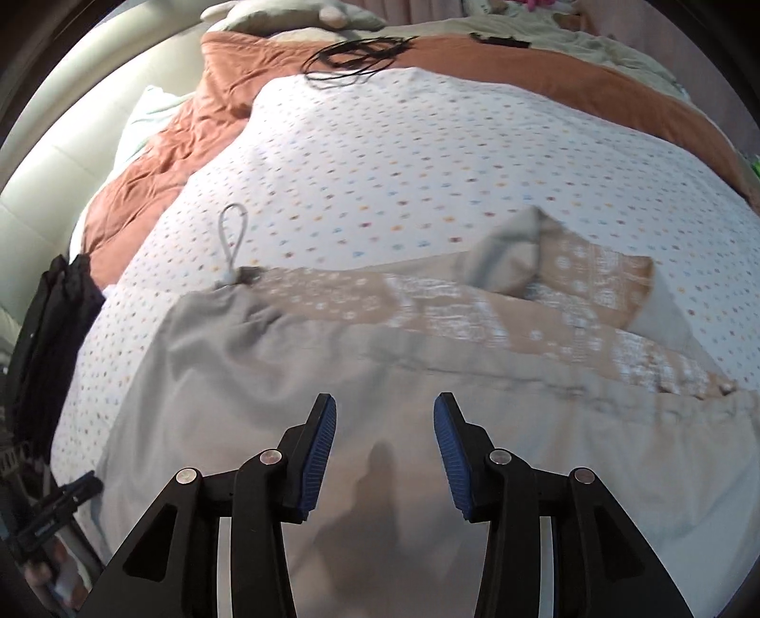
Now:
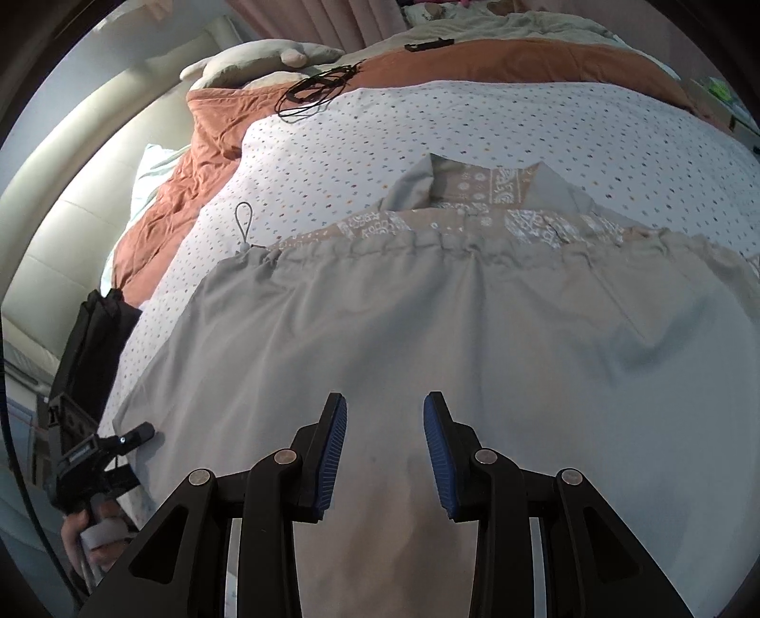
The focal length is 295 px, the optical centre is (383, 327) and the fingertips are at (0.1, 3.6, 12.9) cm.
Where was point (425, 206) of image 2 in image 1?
[522, 291]
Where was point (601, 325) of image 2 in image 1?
[670, 512]
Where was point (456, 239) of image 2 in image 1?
[561, 368]
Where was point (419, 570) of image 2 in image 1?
out of view
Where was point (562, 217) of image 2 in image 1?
[664, 354]
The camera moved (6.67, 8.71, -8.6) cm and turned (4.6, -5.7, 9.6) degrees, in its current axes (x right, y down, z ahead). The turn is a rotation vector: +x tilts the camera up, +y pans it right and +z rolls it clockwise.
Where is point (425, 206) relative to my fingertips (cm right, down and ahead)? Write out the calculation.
In image 1: (522, 291)
Lens distortion: small
Corrected for the turn = (522, 291) rotated by (-4.6, 5.7, -9.6) degrees = (552, 287)
Shift in x = 552 − 425 = 127 px
Pixels from centre = 552 − 383 = 169 px
Depth = (focal length × move right − pixels from centre × move ahead) ÷ shift = (295 × 6.67 − 169 × (-8.6)) ÷ 127 = (1967.65 − (-1453.4)) ÷ 127 = 3421.05 ÷ 127 = 26.9 cm
Right of the camera ≈ 4.2 cm
Down from the camera ≈ -11.9 cm
Offset = (right, down, depth) − fingertips = (4.2, -11.9, 26.9) − (0.1, 3.6, 12.9) = (4.1, -15.5, 14.0) cm
If I closed now, would that point be between the fingertips? no
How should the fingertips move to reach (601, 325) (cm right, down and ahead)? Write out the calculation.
In image 1: (670, 512)
Lens distortion: too large to triangulate
Depth by eye ≈ 16.5 cm
Right of the camera ≈ 15.3 cm
Down from the camera ≈ -0.2 cm
Offset = (right, down, depth) − fingertips = (15.3, -0.2, 16.5) − (0.1, 3.6, 12.9) = (15.2, -3.8, 3.6) cm
If I closed now, would that point be between the fingertips? no
